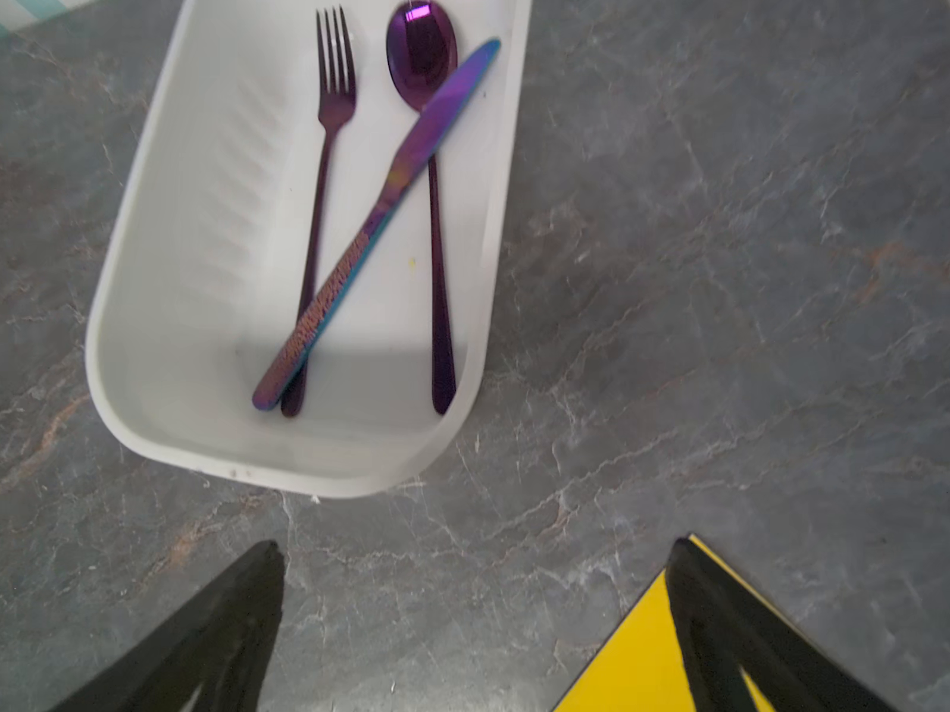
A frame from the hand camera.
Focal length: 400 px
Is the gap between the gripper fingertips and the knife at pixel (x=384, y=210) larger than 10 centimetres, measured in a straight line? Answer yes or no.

yes

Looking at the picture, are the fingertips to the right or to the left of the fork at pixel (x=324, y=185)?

right

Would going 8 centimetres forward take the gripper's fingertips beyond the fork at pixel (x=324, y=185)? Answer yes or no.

no

